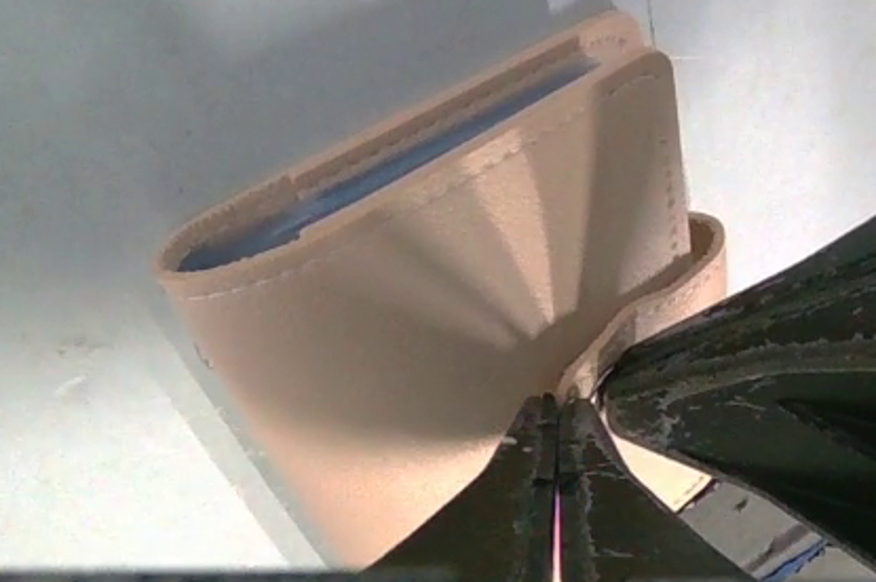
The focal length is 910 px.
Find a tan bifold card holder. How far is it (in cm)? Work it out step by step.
Position in the image: (423, 283)
Opposite edges: (241, 413), (682, 168)
Span in the image = √((682 - 241)² + (413 - 168)²) = 504 px
Physical span ≈ 7.6 cm
Distance = focal length × physical span / span in the image = 910 × 7.6 / 504 = 13.7 cm
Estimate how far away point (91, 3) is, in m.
0.099
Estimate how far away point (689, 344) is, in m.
0.139
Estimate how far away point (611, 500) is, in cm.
10.0
